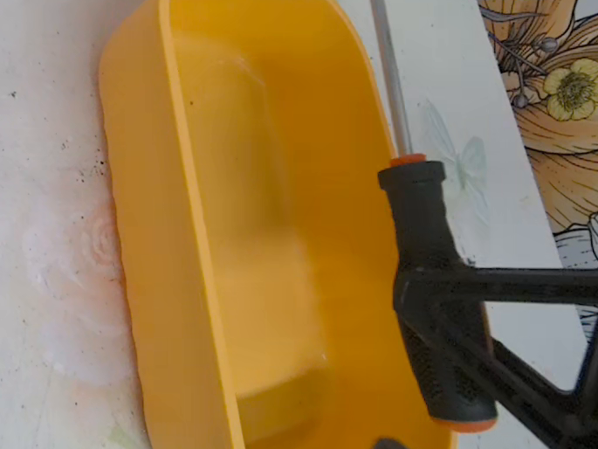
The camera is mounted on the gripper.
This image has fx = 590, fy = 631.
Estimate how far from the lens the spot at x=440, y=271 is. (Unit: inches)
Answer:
approx. 10 in
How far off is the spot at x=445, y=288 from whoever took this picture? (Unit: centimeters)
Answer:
approx. 26 cm
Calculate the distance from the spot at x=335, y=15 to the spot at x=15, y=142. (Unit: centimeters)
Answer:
approx. 20 cm
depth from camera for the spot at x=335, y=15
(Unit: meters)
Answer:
approx. 0.35 m
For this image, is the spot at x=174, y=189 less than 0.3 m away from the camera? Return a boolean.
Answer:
true
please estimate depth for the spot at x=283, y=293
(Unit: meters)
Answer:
approx. 0.36 m
